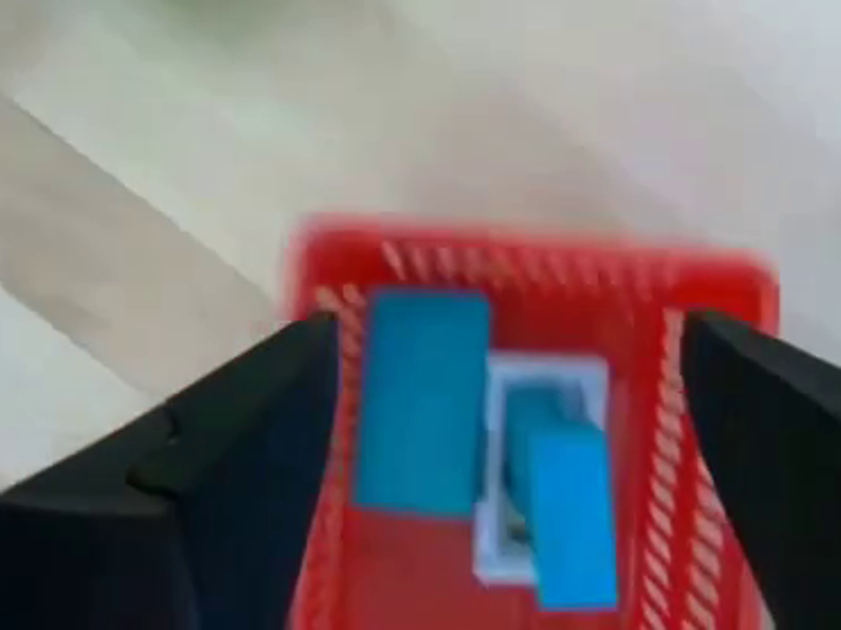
Prompt: The red basket at (585, 296), left of the hand or right of it?
Response: Right

Prompt: Robot, how far forward along the tool axis is the red basket at (585, 296) from your fingertips?
Response: 10.5 centimeters

